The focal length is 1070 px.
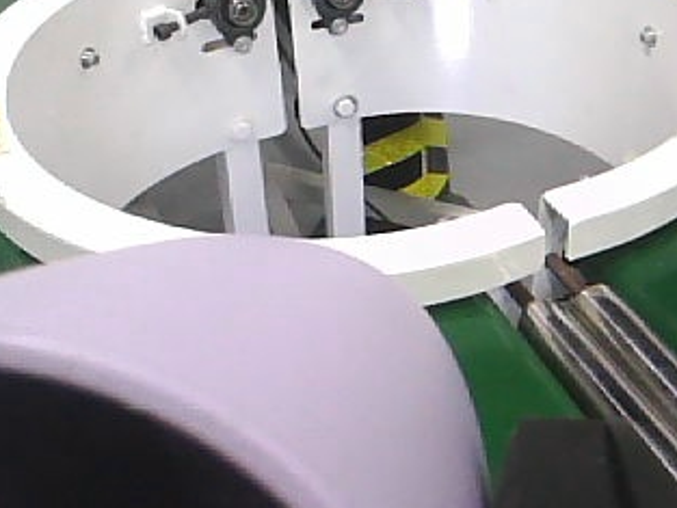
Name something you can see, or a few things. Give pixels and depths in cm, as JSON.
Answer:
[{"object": "lilac plastic cup", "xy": [176, 357], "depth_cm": 9.1}]

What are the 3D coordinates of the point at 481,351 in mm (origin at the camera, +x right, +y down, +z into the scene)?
(85, 58, 636)

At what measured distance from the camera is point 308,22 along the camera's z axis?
43.67 inches

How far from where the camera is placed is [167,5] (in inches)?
40.48

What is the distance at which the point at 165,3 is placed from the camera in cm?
102.6

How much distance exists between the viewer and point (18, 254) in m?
0.731

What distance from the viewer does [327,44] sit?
1133mm

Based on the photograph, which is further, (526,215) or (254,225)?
(254,225)

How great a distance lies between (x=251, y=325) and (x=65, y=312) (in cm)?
1.9

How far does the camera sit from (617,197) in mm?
679

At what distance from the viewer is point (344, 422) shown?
0.317ft

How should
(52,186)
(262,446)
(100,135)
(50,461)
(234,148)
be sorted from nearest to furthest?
(262,446) < (50,461) < (52,186) < (100,135) < (234,148)

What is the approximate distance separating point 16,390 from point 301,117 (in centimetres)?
104.8

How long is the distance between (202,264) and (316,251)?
24 mm

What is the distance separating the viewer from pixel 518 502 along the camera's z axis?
9.9 centimetres

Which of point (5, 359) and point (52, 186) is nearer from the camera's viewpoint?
point (5, 359)

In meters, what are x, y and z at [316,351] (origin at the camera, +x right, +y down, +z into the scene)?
(-0.002, 0.010, 0.107)

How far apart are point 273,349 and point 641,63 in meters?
0.954
